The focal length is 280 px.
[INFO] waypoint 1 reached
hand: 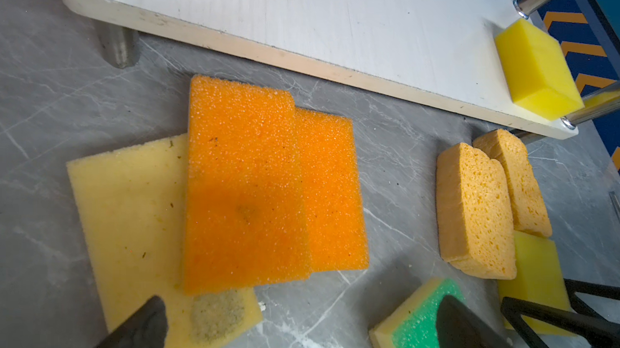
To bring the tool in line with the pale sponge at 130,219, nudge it left.
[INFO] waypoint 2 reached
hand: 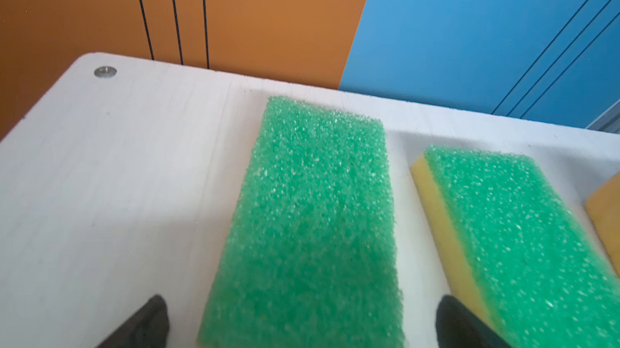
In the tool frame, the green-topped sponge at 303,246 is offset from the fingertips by 0 cm to the right, 1 cm up and 2 cm forward.
